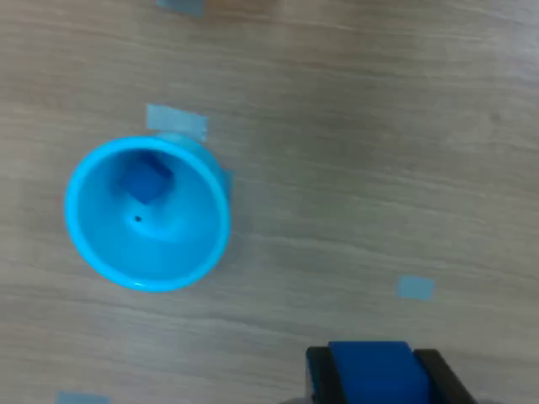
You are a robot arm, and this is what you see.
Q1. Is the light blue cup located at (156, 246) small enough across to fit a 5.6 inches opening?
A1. Yes.

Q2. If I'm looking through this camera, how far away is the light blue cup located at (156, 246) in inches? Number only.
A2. 15.1

